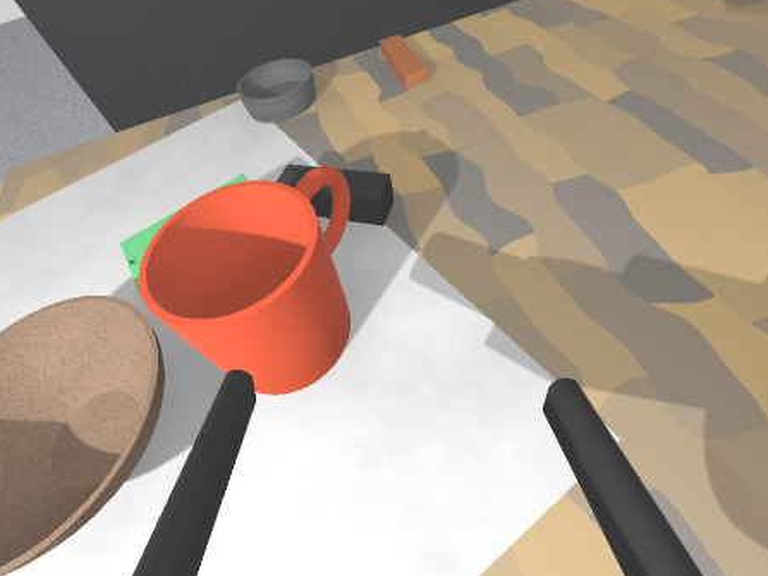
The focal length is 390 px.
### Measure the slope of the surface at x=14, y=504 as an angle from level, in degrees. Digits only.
44

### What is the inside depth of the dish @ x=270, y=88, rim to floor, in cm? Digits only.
2

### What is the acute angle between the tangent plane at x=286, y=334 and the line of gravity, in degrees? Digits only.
0

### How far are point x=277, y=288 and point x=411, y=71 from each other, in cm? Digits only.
23

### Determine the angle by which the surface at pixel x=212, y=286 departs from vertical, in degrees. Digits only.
1

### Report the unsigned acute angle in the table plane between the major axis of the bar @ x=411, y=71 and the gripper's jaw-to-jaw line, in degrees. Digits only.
75

